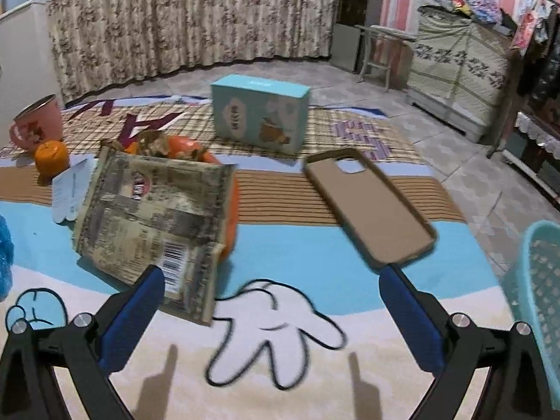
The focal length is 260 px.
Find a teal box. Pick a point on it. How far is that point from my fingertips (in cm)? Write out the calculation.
Where the fingertips would meet: at (272, 260), depth ≈ 12.9 cm
Teal box: at (259, 113), depth ≈ 27.7 cm
Forward = object depth - fingertip depth = 27.7 - 12.9 = 14.8 cm
Right of the fingertips ≈ -1.3 cm
Down from the fingertips ≈ -11.7 cm
Total distance = √(forward² + right² + down²) = √(14.8² + (-1.3)² + (-11.7)²) = 18.9 cm
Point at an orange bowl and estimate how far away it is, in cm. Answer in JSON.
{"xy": [189, 148], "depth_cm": 21.2}
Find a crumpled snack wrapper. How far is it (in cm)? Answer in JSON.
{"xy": [155, 216], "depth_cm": 15.8}
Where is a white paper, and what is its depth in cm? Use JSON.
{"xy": [70, 190], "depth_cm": 19.2}
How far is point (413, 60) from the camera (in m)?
1.706
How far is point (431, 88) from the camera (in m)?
1.653
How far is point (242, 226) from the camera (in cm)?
20.8
